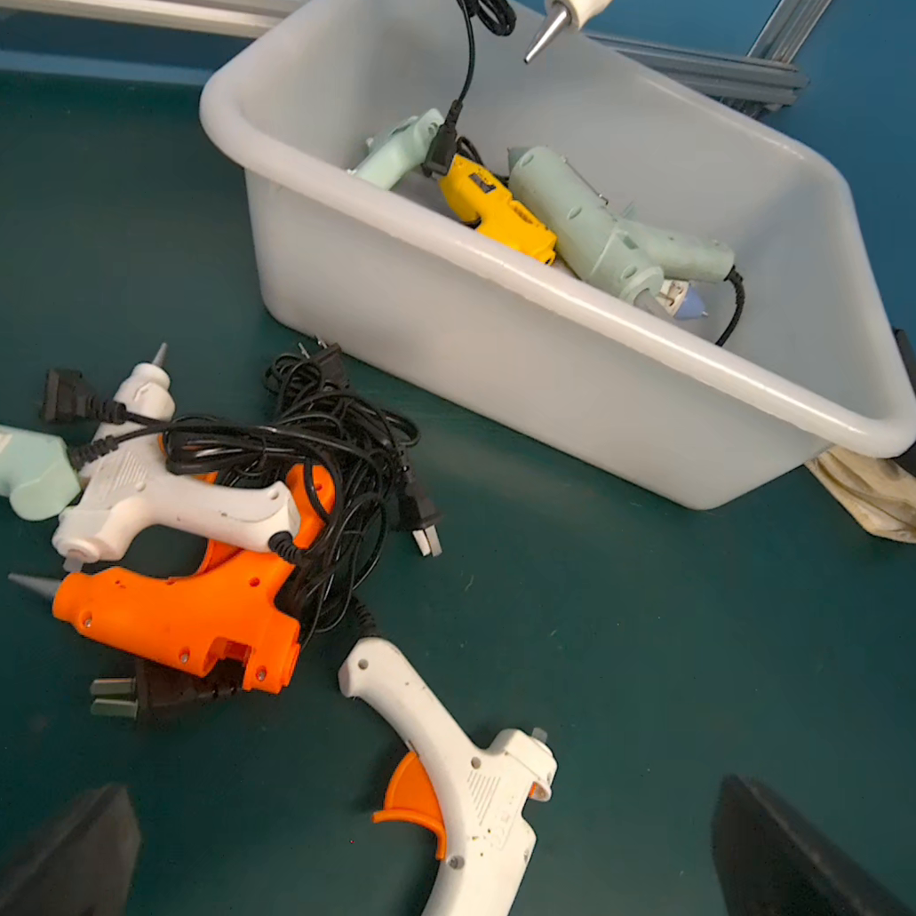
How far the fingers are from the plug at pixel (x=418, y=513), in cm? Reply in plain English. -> The gap is 20.8 centimetres.
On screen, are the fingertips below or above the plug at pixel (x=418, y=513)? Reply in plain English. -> In the picture, the fingertips are below the plug at pixel (x=418, y=513).
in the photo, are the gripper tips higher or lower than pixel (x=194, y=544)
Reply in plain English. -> The gripper tips are lower in the photo.
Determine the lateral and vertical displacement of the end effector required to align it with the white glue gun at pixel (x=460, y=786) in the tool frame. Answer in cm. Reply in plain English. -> To line the gripper up with the white glue gun at pixel (x=460, y=786) in its own frame, it should move 1.3 centimetres to the right and 13.5 centimetres down.
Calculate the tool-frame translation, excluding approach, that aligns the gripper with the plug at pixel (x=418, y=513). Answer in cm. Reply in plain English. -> To center the plug at pixel (x=418, y=513) on the tool axis, the gripper moves 0.5 centimetres to the left and 7.4 centimetres down.
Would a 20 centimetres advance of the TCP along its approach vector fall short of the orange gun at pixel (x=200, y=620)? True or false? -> false
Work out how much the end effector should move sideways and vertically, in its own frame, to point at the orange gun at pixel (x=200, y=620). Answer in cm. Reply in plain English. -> In the gripper's own frame, pointing the fingers straight at the orange gun at pixel (x=200, y=620) calls for a shift of 9.2 centimetres to the left and 7.7 centimetres down.
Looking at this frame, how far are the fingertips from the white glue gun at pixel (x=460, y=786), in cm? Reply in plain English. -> About 16.7 centimetres from the white glue gun at pixel (x=460, y=786).
